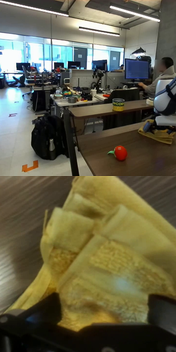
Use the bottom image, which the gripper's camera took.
### How far off is the yellow towel at (x=131, y=227) from the surface at (x=150, y=219)? Answer in centimetres. Return JSON.
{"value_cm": 1.2}

### what is distance of the yellow towel at (x=131, y=227) to the camera
Answer in centimetres. Return JSON.
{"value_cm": 11.3}

### Estimate the true distance between the surface at (x=131, y=336) and the surface at (x=68, y=291). Answer in centimetres. Return JSON.
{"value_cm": 5.6}

### Tell me how far into the scene the surface at (x=144, y=292) sits, measured from the camera. Answer in centimetres. Return JSON.
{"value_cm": 13.5}

